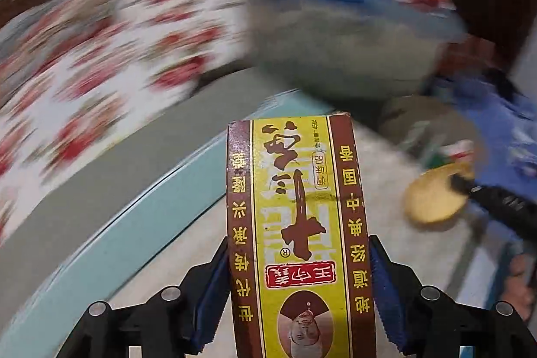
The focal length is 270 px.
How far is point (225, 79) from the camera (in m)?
0.48
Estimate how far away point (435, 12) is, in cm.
35.2
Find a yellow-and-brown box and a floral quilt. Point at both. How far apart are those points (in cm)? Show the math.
Yellow-and-brown box: at (302, 299), depth ≈ 9.5 cm
Floral quilt: at (129, 54), depth ≈ 67.7 cm
Offset across the image ≈ 73.5 cm
Depth offset = 67.7 − 9.5 = 58.2 cm
Total distance = √(offset across the image² + depth offset²) = √(73.5² + 58.2²) = 93.8 cm
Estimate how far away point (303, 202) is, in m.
0.11
